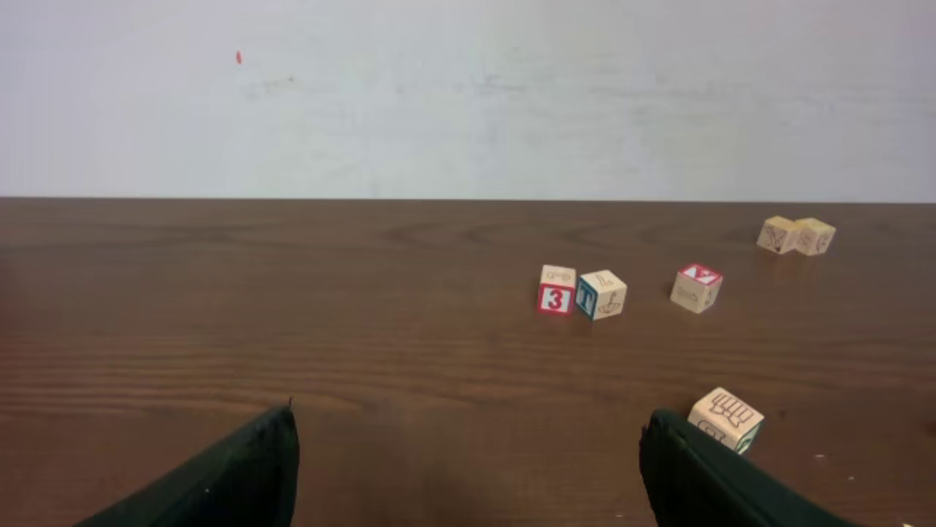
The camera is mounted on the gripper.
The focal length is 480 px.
Should you shift left or right to be lined up with the block at (723,416)?
=> right
